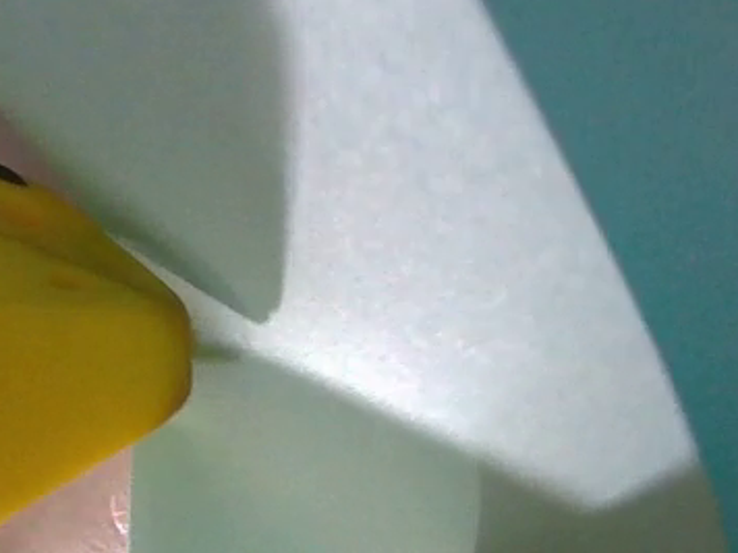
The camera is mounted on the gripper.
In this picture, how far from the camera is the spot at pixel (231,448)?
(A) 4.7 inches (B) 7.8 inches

(A)

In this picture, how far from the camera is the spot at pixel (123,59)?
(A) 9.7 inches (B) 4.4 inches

(B)

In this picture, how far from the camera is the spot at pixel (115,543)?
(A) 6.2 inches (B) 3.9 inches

(A)

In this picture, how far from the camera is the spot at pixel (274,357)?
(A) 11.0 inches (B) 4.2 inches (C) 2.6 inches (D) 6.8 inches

(B)

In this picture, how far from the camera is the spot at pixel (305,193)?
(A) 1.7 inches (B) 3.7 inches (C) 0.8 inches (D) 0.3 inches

(B)

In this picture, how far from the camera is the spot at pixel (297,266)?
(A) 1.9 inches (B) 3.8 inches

(B)

